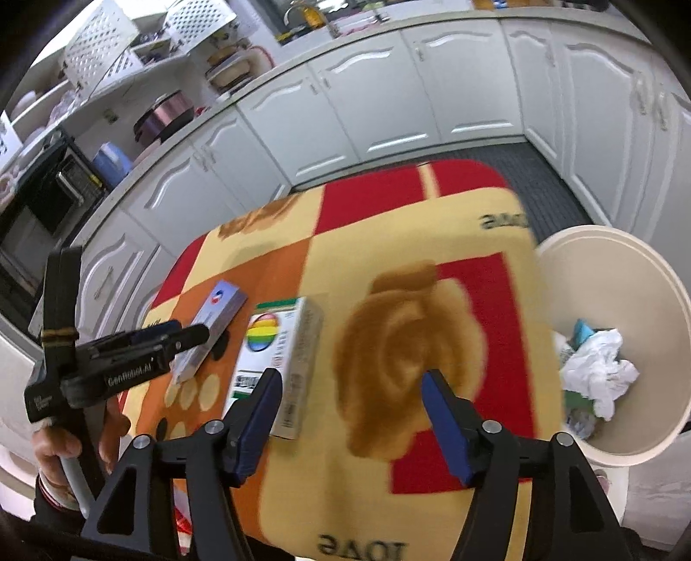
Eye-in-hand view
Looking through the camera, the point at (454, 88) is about 85.0cm away.
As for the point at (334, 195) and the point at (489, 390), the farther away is the point at (334, 195).
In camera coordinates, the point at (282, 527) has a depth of 13.0cm.
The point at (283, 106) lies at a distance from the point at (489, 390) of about 146.0cm.
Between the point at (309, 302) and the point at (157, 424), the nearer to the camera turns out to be the point at (309, 302).
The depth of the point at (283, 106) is 104.5cm.
